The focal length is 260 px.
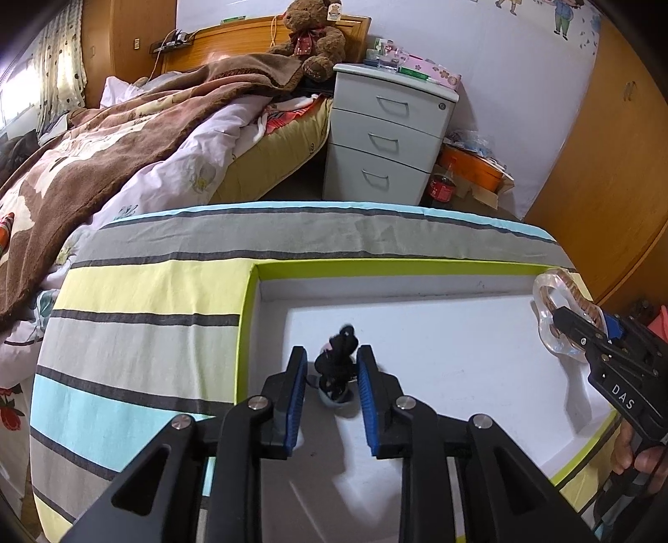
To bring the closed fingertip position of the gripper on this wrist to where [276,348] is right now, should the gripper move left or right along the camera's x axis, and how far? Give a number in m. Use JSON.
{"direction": "left", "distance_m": 0.029}

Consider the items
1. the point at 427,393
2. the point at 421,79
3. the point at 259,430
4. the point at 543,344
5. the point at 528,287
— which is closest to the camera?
the point at 259,430

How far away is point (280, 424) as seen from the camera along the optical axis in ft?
0.22

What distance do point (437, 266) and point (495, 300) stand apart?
0.07 metres

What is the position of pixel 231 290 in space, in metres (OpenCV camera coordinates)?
(-0.062, 0.002, 0.154)

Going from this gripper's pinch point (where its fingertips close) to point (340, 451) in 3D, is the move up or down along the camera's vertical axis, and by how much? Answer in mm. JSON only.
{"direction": "down", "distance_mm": 44}

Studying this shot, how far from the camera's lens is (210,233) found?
18.2cm

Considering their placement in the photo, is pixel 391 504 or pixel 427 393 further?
pixel 427 393

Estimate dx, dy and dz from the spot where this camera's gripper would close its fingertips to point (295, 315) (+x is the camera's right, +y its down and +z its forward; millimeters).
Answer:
(-20, -19, 17)

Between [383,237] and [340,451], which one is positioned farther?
[383,237]

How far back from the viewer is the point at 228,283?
157 mm

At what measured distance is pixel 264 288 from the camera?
0.14 m

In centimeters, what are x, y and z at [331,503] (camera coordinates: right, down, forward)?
(0.1, 10.1, 8.9)

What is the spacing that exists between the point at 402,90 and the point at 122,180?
2.539ft

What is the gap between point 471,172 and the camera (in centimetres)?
88.9

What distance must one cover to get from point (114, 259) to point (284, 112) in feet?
2.37

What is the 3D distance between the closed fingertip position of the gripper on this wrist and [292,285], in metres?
0.04

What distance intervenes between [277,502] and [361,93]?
0.92 m

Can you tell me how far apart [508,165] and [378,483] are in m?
1.41

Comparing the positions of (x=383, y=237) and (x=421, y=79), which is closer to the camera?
(x=383, y=237)

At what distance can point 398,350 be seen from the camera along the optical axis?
0.466 feet

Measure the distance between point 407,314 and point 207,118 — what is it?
0.59 meters

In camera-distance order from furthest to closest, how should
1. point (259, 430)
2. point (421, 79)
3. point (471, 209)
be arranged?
point (471, 209), point (421, 79), point (259, 430)

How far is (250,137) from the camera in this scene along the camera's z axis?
0.55 metres

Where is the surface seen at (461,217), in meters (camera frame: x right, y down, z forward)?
(0.138, -0.073, 0.236)

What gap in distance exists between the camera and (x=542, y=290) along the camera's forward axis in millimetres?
163

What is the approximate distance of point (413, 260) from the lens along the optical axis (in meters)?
0.14
